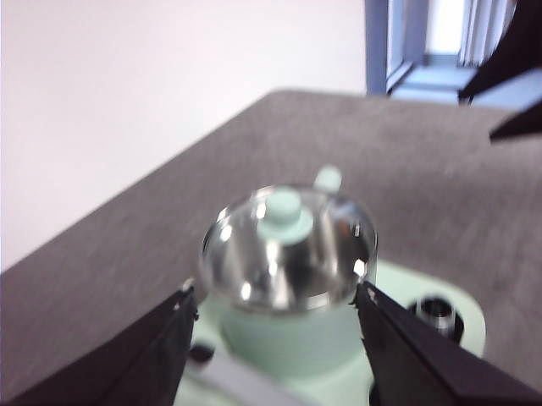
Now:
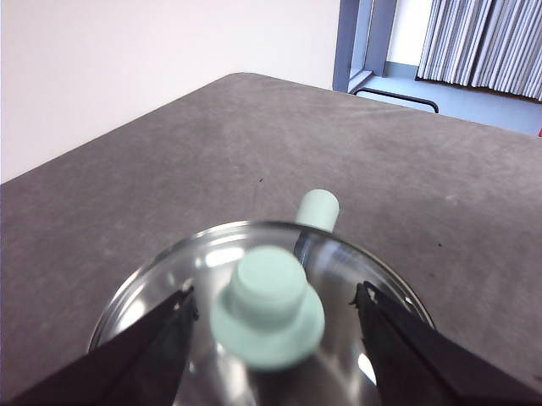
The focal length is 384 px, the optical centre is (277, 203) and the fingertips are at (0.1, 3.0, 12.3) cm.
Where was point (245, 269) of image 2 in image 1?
[272, 201]
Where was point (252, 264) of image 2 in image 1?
[275, 199]
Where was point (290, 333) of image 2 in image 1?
[296, 229]
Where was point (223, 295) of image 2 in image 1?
[263, 217]
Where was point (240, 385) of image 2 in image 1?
[277, 254]
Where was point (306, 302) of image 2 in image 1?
[303, 212]
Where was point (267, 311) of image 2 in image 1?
[282, 217]
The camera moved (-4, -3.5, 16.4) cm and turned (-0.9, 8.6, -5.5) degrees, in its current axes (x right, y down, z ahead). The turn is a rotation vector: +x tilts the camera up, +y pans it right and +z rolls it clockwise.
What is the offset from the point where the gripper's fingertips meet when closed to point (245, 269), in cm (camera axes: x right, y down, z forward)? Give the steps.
In image 1: (272, 201)
Lens distortion: small
With the camera's turn undone = (272, 201) rotated by (0.9, -8.6, 5.5) degrees = (214, 192)
Shift in y = 192 - 269 = -77 px
Pixels from centre = 192 - 203 = -11 px
Depth = (focal length · move down - pixels from centre · move ahead) / shift = (384 · (-3.5) - (-11) · 16.4) / (-77) = (-1344 - (-180.4)) / (-77) = -1163.6 / (-77) = 15.1 cm
Right of the camera = (x - centre x) · depth / focal length = (245 - 277) · 15.1 / 384 = -1.3 cm
Down from the camera = (y - centre y) · depth / focal length = (269 - 203) · 15.1 / 384 = 2.6 cm
From the fingertips = (right, down, depth) - fingertips = (-1.3, 2.6, 15.1) - (0.1, 3.0, 12.3) = (-1.4, -0.4, 2.8) cm
Is that point where the fingertips would close? no
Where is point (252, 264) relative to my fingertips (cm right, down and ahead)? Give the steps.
In image 1: (275, 199)
Lens distortion: small
With the camera's turn undone = (275, 199) rotated by (0.9, -8.6, 5.5) degrees = (218, 190)
Shift in y = 190 - 264 = -74 px
Pixels from centre = 190 - 203 = -13 px
Depth = (focal length · move down - pixels from centre · move ahead) / shift = (384 · (-3.5) - (-13) · 16.4) / (-74) = (-1344 - (-213.2)) / (-74) = -1130.8 / (-74) = 15.3 cm
Right of the camera = (x - centre x) · depth / focal length = (252 - 277) · 15.3 / 384 = -1.0 cm
Down from the camera = (y - centre y) · depth / focal length = (264 - 203) · 15.3 / 384 = 2.4 cm
From the fingertips = (right, down, depth) - fingertips = (-1.0, 2.4, 15.3) - (0.1, 3.0, 12.3) = (-1.1, -0.6, 3.0) cm
Is that point where the fingertips would close? no
